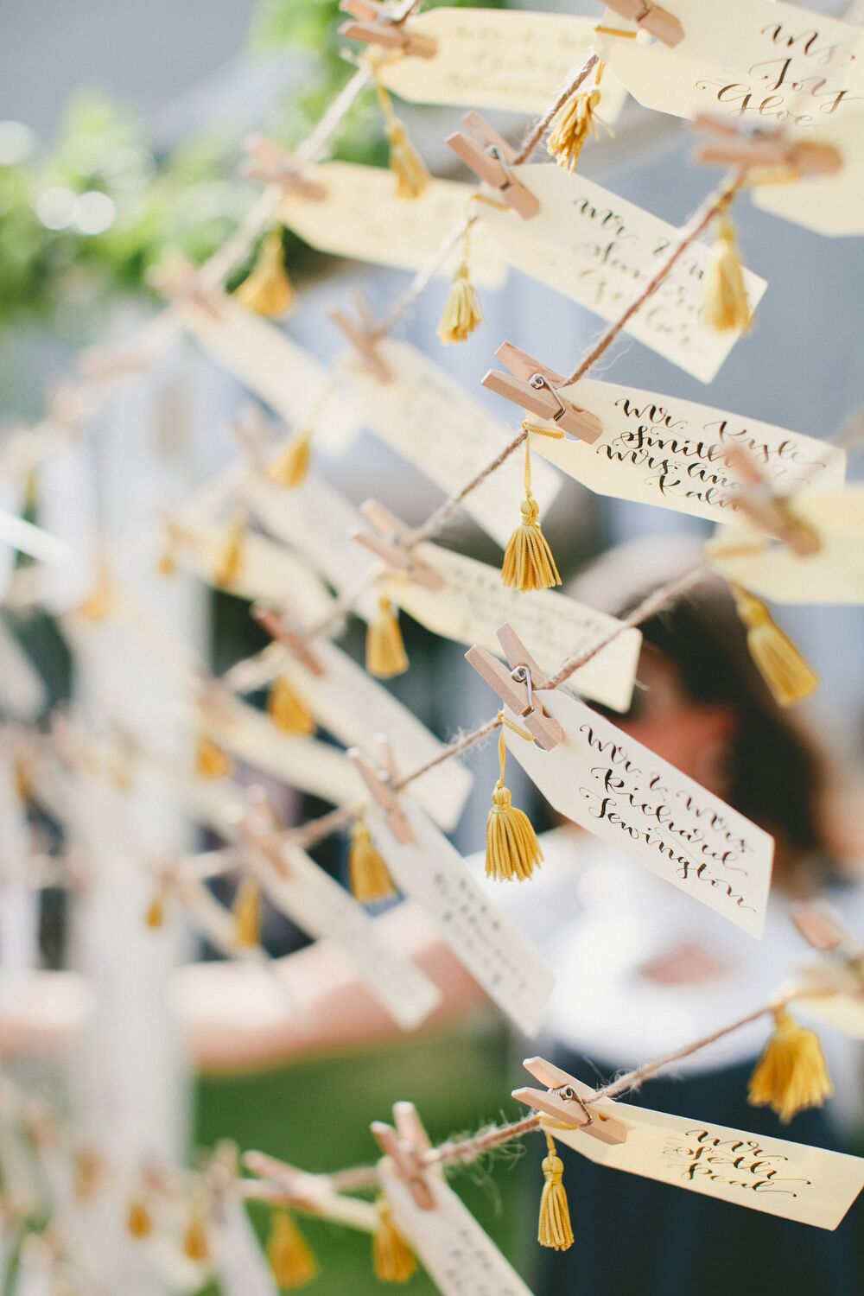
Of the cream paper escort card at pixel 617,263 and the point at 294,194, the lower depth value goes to the cream paper escort card at pixel 617,263.
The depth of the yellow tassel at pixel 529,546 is 16.9 inches.
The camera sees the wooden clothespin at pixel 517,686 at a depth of 16.9 inches.
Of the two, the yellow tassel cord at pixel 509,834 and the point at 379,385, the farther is the point at 379,385.
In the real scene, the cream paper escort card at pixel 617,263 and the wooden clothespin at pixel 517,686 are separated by 4.7 inches, point to point.
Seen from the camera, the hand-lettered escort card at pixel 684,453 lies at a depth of 16.4 inches.
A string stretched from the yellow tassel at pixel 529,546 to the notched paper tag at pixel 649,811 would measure 3.0 inches.
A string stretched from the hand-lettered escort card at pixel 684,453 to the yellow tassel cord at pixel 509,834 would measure 4.4 inches.
